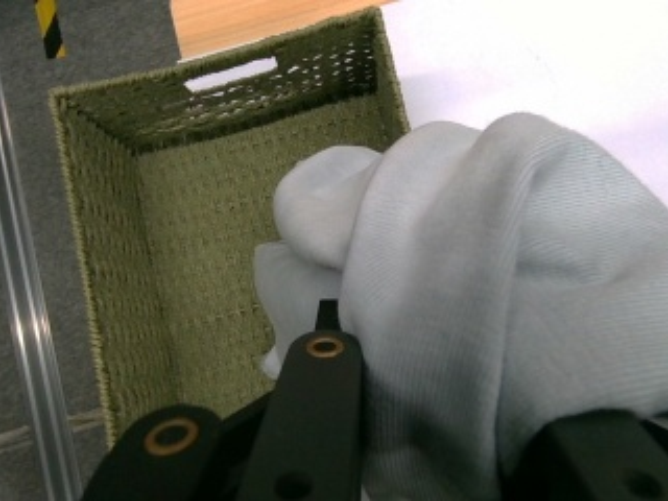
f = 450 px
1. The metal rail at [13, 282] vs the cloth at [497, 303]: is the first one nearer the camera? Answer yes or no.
no
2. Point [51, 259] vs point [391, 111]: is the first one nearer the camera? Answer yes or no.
no
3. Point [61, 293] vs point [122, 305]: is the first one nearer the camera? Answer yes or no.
no
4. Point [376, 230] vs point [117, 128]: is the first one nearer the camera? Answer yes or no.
yes
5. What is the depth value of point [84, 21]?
1.161 m
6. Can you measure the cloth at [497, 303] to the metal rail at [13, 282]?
1.297 m
